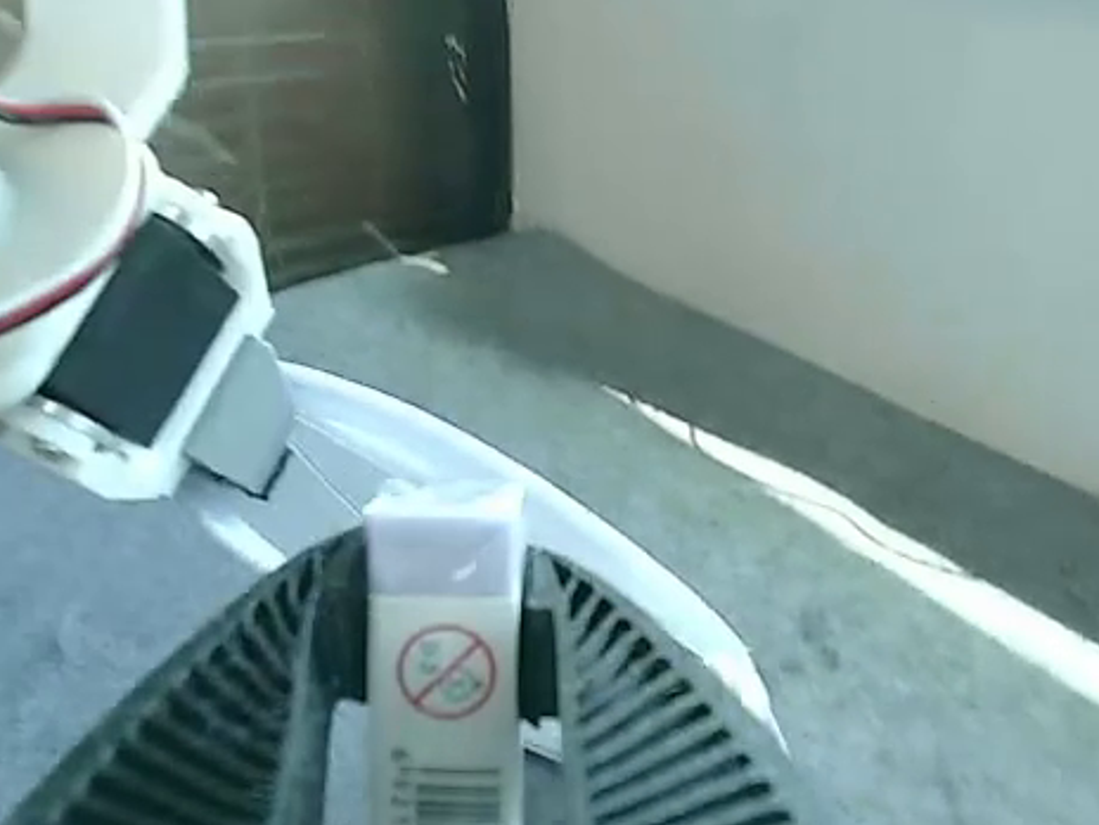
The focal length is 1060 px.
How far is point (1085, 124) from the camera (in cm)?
43.2
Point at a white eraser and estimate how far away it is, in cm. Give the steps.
Position in the image: (436, 743)
Opposite edges: (368, 708), (519, 708)
Size in pixels = 519 − 368 = 151 px
Real size ≈ 1.7 cm
Distance from the camera = focal length × real size ÷ size in pixels = 1060 × 1.7 ÷ 151 = 11.9 cm
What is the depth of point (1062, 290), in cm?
46.5
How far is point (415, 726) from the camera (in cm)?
11.7
